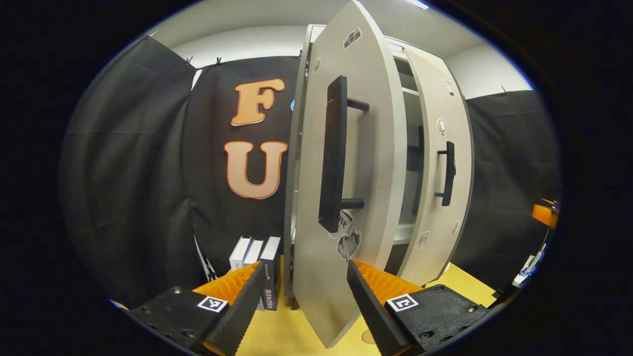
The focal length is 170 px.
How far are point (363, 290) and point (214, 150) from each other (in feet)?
3.049

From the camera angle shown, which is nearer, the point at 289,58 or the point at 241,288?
the point at 241,288

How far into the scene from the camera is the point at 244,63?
2.612ft

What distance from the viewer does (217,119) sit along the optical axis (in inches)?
30.24

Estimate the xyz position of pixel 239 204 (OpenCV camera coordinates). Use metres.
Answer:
(-0.399, 0.154, 0.796)

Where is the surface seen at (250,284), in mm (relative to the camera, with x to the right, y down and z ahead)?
(-46, 86, 91)

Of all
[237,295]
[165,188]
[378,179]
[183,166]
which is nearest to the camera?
[237,295]

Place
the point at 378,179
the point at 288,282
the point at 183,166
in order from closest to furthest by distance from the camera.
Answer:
the point at 378,179
the point at 288,282
the point at 183,166

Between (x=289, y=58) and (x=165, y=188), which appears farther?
(x=289, y=58)

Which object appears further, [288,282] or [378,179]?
[288,282]

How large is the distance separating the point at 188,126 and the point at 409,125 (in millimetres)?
1147

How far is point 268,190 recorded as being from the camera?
2.637ft

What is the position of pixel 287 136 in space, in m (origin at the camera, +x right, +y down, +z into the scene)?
(-0.141, -0.237, 0.804)

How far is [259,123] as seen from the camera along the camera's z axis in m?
0.795

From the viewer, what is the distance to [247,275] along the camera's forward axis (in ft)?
0.338

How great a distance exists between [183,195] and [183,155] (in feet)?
0.809

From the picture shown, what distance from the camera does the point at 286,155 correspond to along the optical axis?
0.801 metres

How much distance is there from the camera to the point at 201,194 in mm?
739

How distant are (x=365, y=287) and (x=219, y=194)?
2.896ft

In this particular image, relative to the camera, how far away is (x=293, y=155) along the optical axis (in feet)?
1.189

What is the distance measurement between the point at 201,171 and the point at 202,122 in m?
0.323

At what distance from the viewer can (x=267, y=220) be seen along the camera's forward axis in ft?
2.667

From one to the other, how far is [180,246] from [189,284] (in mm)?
278
